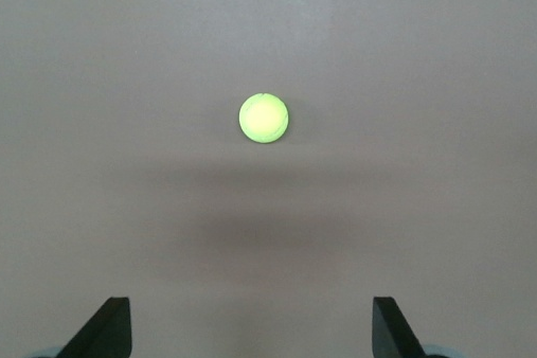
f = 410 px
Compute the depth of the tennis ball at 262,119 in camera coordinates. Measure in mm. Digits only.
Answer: 534
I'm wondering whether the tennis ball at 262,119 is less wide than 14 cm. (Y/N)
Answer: Y
